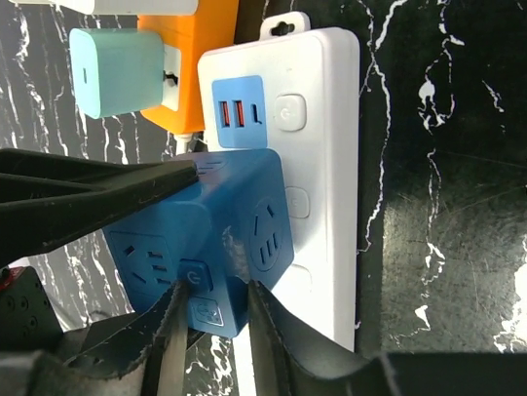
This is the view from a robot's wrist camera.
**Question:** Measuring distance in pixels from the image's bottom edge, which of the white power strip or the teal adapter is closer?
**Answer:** The white power strip.

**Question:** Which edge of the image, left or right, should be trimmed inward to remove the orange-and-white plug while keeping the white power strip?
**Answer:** Left.

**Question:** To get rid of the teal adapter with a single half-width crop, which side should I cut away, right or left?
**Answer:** Left.

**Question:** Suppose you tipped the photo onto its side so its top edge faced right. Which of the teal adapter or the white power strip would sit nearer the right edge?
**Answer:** The teal adapter.

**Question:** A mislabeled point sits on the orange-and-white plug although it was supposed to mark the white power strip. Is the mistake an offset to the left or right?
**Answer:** Left.

